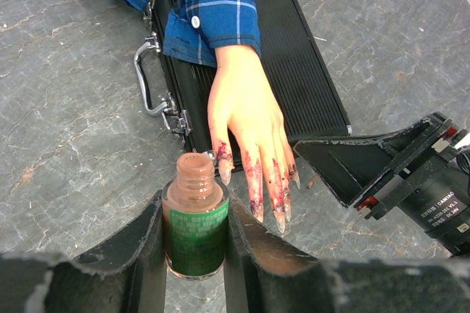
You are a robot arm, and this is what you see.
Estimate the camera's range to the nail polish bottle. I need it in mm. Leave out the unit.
105
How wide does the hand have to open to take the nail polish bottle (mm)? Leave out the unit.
23
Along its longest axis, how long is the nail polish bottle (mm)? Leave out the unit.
48
